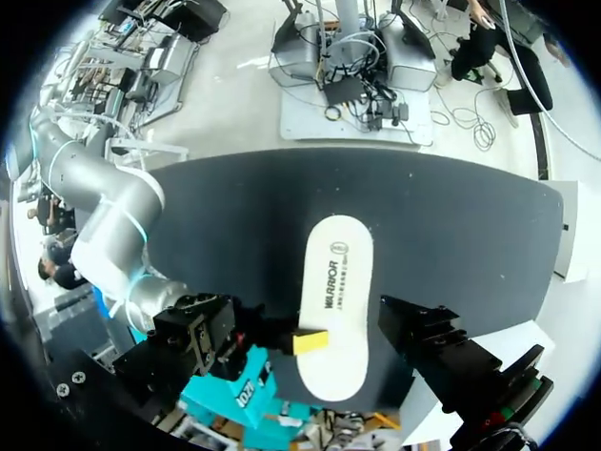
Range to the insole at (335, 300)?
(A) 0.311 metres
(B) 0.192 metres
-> B
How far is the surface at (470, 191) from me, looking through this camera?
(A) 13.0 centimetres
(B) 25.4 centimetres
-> B
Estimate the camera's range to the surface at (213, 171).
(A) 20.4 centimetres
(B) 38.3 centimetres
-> B
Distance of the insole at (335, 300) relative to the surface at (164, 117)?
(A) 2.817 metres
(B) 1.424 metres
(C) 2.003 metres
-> C
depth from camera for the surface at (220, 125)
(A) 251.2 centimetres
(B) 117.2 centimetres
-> B
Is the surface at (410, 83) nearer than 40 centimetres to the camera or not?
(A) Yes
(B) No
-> B
